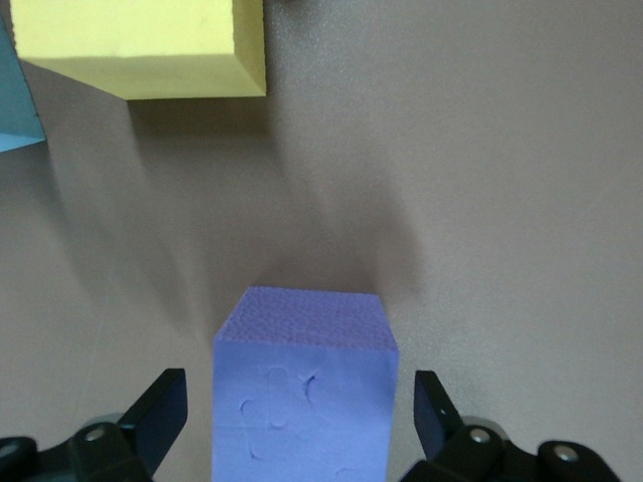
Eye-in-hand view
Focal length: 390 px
What depth would a depth sensor at the camera report for the purple block at column 306, row 360? Answer: The image puts the purple block at column 306, row 360 at a depth of 4.9 in.
I want to know how far the yellow block at column 135, row 49 is from the camera. Answer: In camera coordinates, the yellow block at column 135, row 49 has a depth of 4.3 in.
TCP to the cube at column 21, row 128, side/vertical/depth components? Answer: To bring the fingertips to the cube at column 21, row 128, the gripper must move 4.6 in to the left, 4.4 in up and 0.2 in forward.
side-to-side offset of the purple block at column 306, row 360 from fingertips Answer: Taken left-right from the claw, the purple block at column 306, row 360 is located 0.2 in to the right.
lateral/vertical alignment correction for the yellow block at column 135, row 49 Answer: The horizontal and vertical correction to target the yellow block at column 135, row 49 is 1.7 in to the left and 4.8 in up.
Looking through the gripper camera, what's the vertical distance between the gripper's aim line and the purple block at column 306, row 360? Answer: In the gripper frame, the purple block at column 306, row 360's up/down displacement from the approach line is 1.1 in up.
